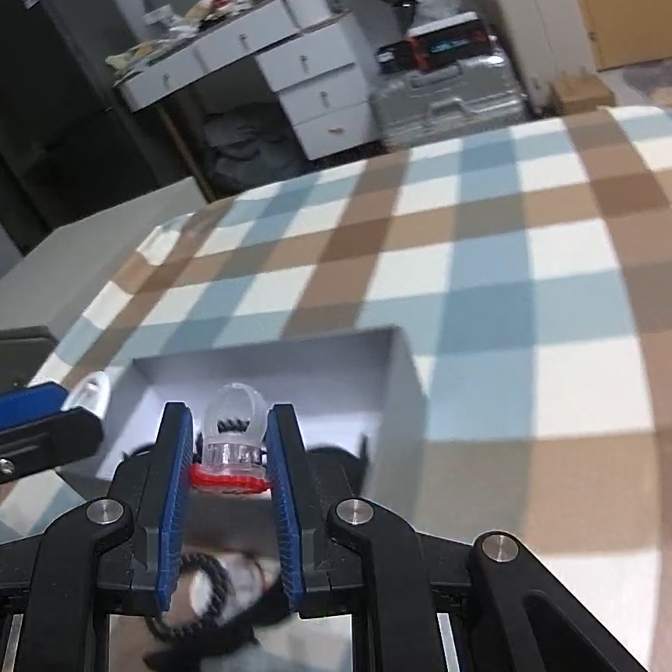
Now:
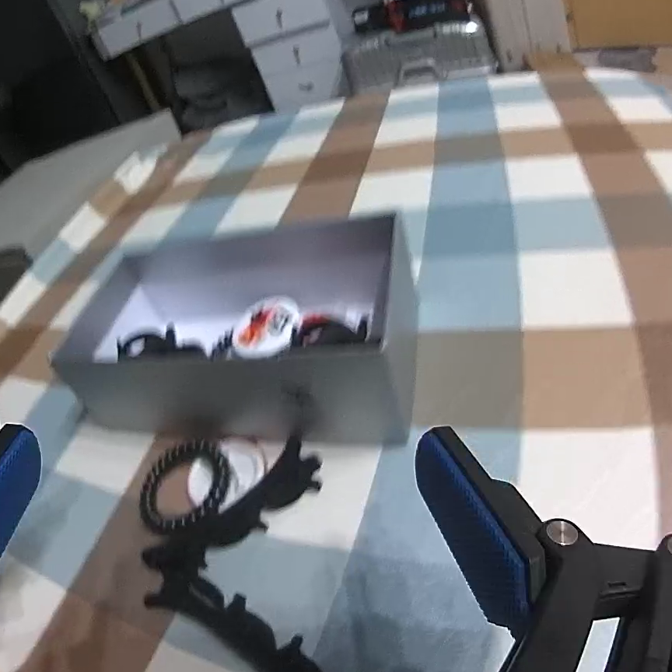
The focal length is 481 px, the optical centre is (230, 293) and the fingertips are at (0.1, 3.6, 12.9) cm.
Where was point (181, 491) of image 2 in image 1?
[184, 602]
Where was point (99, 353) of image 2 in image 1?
[106, 462]
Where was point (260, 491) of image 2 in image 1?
[256, 607]
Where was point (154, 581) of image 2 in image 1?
out of view
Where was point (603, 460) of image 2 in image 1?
[604, 587]
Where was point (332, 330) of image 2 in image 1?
[327, 457]
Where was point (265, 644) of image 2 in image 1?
out of view
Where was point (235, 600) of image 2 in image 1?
out of view
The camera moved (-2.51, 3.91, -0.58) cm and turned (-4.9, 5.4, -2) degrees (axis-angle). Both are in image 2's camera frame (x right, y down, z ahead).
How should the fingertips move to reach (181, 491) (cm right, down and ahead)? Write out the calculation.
Same point in image 1: (184, 602)
Lens distortion: too large to triangulate
Depth by eye: about 22.6 cm
Right of the camera: about -2.4 cm
Down from the camera: about 9.9 cm
From the fingertips = (right, down, depth) - fingertips = (-2.4, 9.9, 22.6) - (0.1, 3.6, 12.9) = (-2.5, 6.3, 9.7) cm
Between the fingers? no
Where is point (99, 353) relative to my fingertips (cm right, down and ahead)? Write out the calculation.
Same point in image 1: (106, 462)
Lens distortion: too large to triangulate
Depth by eye: about 28.3 cm
Right of the camera: about -8.0 cm
Down from the camera: about 3.6 cm
From the fingertips = (right, down, depth) - fingertips = (-8.0, 3.6, 28.3) - (0.1, 3.6, 12.9) = (-8.1, 0.0, 15.4) cm
Between the fingers? no
